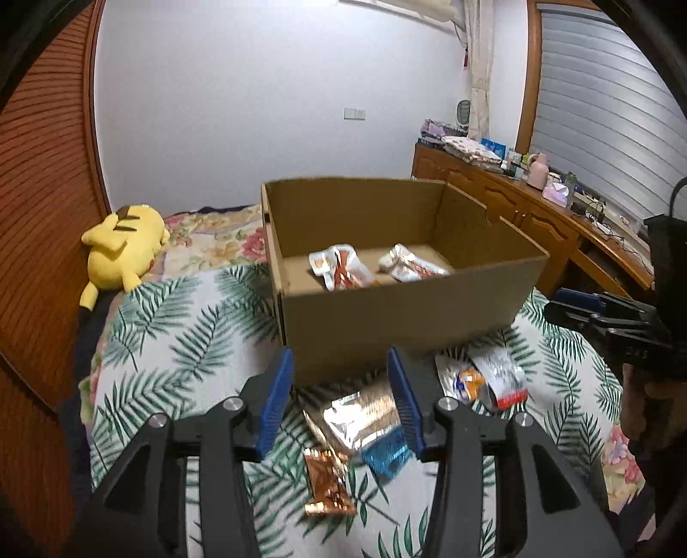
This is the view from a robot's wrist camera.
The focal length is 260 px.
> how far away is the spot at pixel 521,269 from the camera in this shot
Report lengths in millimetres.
227 millimetres
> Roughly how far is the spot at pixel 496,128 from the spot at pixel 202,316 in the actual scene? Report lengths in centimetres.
222.6 centimetres
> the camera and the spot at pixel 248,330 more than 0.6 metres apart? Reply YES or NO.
NO
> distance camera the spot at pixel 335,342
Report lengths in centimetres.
20.0 centimetres
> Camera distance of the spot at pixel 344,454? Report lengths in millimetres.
176 millimetres
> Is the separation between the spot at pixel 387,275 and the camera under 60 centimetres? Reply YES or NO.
YES
